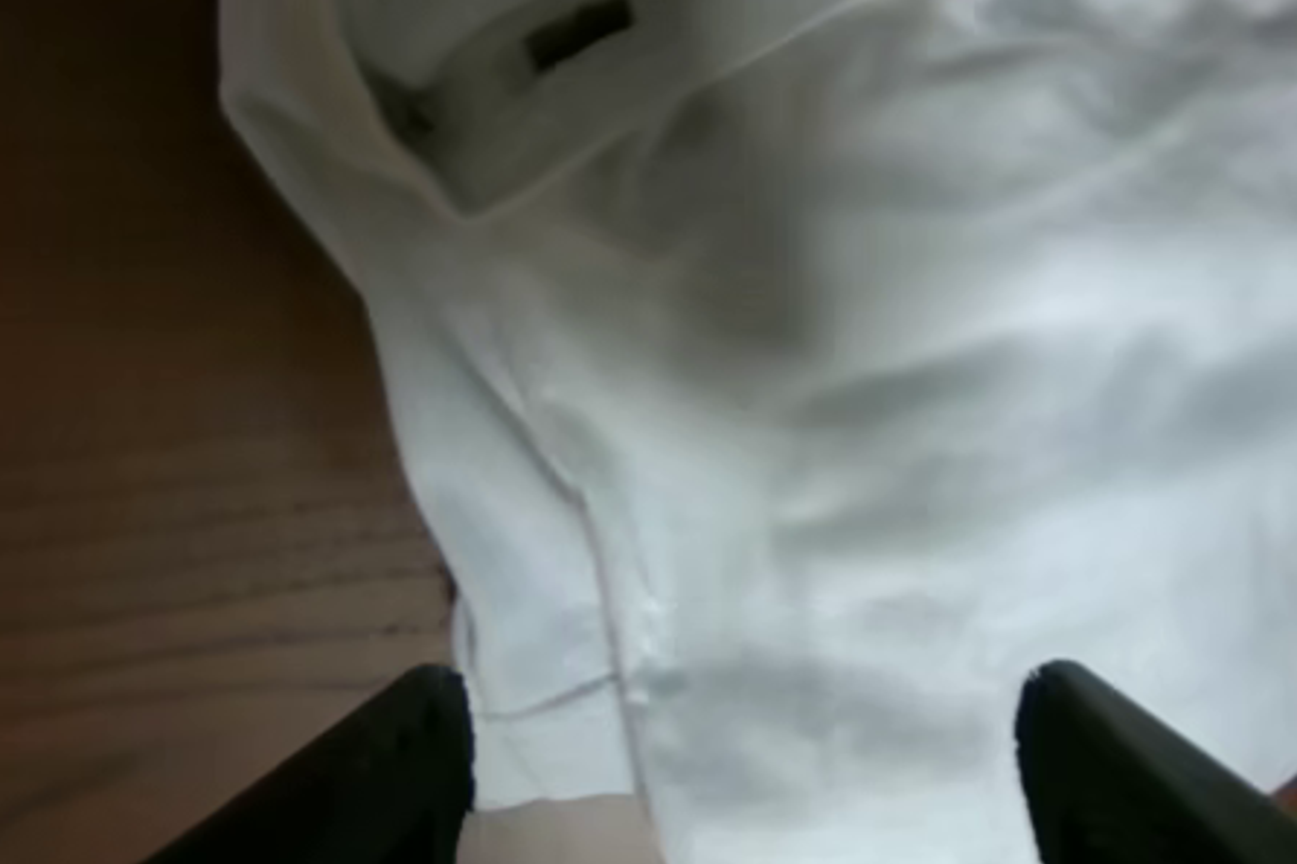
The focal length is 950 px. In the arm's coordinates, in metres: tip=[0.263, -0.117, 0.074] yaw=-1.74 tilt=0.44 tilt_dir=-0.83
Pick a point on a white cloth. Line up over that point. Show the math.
White cloth: pixel (737, 402)
Spot straight below the gripper: (629, 525)
Offset right in the picture ≈ 0.019 m
Offset up in the picture ≈ 0.021 m
Picture right, in the arm's axes = (cos(yaw), sin(yaw)) = (cos(-1.74), sin(-1.74)) = (-0.168, -0.986)
Picture up, in the arm's axes = (-sin(yaw), cos(yaw)) = (0.986, -0.168)
Move = offset right × picture right + offset up × picture up = 0.019 × (-0.168, -0.986) + 0.021 × (0.986, -0.168) = (0.018, -0.022) m
Target = tip + move = (0.263, -0.117) + (0.018, -0.022) = (0.281, -0.139) m
Distance to move = √(0.018² + (-0.022)²) = 0.028 m
Lined up before the move (within 0.02 m)? 0.028 ≥ 0.02, so no
